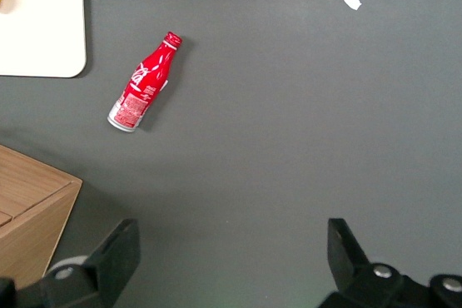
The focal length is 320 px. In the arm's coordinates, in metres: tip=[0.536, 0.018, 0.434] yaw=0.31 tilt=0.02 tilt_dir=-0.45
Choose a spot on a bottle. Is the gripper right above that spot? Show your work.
Bottle: pixel (149, 81)
Spot straight below the gripper: (241, 109)
Gap right in the image: about -0.151 m
Gap up in the image: about 0.057 m
Image right, in the arm's axes = (cos(yaw), sin(yaw)) = (cos(0.31), sin(0.31)) = (0.952, 0.305)
Image up, in the arm's axes = (-sin(yaw), cos(yaw)) = (-0.305, 0.952)
Move = gap right * image right + gap up * image up = -0.151 * (0.952, 0.305) + 0.057 * (-0.305, 0.952) = (-0.161, 0.008) m
Target = tip + move = (0.536, 0.018) + (-0.161, 0.008) = (0.375, 0.026) m
Length of the move = sqrt((-0.161)^2 + 0.008^2) = 0.161 m
Lined up (within 0.02 m)? 0.161 >= 0.02, so no
